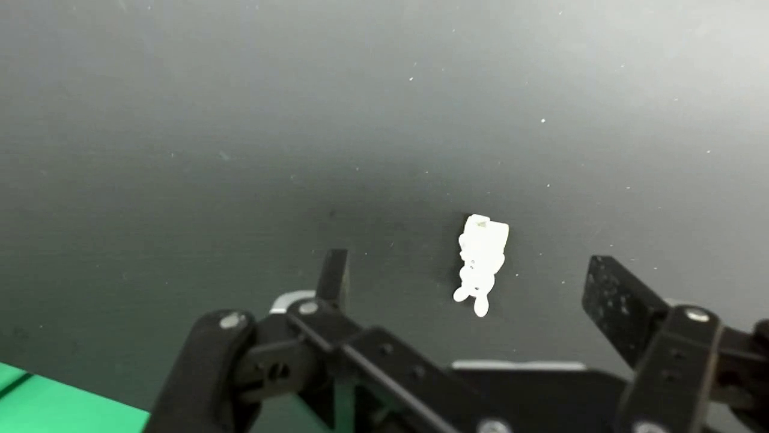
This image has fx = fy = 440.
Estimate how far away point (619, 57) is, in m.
0.367
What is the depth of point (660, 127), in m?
0.382
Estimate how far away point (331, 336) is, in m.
0.103
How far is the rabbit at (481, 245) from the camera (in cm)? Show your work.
Physical size ≈ 8.1 cm
Edges: (474, 298), (486, 216)
Size in pixels = √((486 − 474)² + (298 − 216)²) = 83 px
Depth = focal length × physical size / size in pixels = 440 × 8.1 / 83 = 42.9 cm
